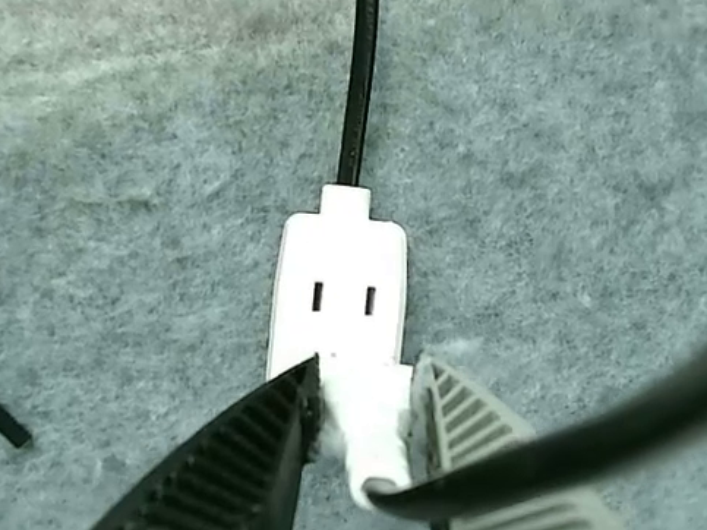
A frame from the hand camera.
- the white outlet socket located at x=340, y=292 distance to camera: 149 mm
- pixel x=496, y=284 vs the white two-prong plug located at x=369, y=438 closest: the white two-prong plug located at x=369, y=438
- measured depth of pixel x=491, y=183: 173 mm
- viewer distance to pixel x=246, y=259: 164 mm
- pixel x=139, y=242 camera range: 159 mm
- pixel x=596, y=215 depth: 179 mm
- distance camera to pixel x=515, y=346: 177 mm
